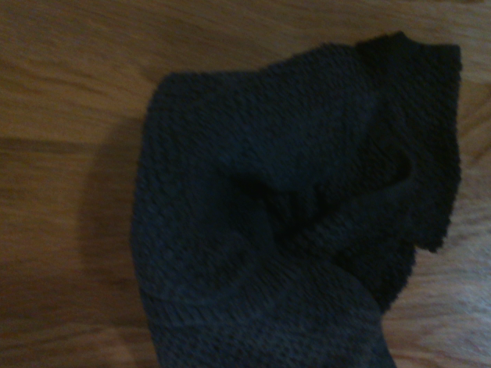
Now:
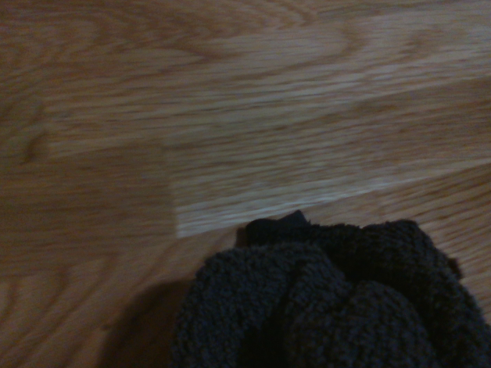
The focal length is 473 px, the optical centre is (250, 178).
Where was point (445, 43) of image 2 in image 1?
out of view
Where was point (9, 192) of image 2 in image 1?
[463, 24]
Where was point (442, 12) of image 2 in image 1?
out of view
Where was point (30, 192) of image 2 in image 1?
[477, 27]
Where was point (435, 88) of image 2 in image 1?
out of view
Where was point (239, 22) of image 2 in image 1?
out of view
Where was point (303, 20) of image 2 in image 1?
out of view
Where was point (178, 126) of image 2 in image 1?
out of view
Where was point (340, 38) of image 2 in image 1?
out of view
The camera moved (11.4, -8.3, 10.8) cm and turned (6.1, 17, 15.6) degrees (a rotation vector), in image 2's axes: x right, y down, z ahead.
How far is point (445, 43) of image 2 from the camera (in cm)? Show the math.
Match in image 1: out of view, so can't triangulate
Depth by eye ≈ 26.6 cm
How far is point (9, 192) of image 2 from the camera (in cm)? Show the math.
Match in image 1: (463, 24)
Lens distortion: small
Corrected for the turn = (463, 24) rotated by (-6.1, -17, -15.6) degrees = (271, 58)
Disparity in x = 271 - 9 = 262 px
Pixels from centre = 271 - 250 = 21 px
Depth = (focal length · move right - pixels from centre · move ahead) / disparity = (473 · 11.4 - 21 · 10.8) / 262 = (5392.2 - 226.8) / 262 = 5165.4 / 262 = 19.7 cm
